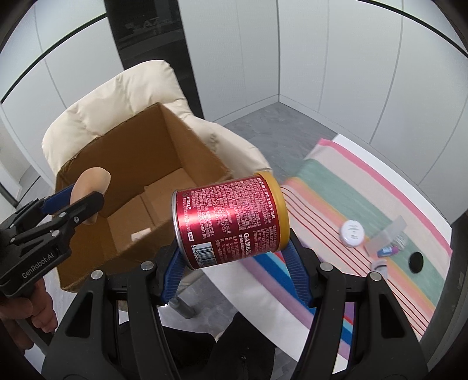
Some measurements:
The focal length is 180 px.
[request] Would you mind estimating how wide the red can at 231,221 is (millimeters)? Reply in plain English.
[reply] The red can at 231,221 measures 60 mm across.
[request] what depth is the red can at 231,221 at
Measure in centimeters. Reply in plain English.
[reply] The distance from the camera to the red can at 231,221 is 9.1 cm.
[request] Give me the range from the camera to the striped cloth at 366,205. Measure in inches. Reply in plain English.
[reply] The camera sees the striped cloth at 366,205 at a depth of 13.4 in.
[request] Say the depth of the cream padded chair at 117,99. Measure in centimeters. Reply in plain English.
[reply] In this image, the depth of the cream padded chair at 117,99 is roughly 43.4 cm.
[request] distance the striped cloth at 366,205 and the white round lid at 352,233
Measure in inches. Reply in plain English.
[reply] Going straight from the striped cloth at 366,205 to the white round lid at 352,233 covers 4.0 in.
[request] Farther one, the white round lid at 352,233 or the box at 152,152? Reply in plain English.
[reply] When the white round lid at 352,233 and the box at 152,152 are compared by camera distance, the farther is the box.
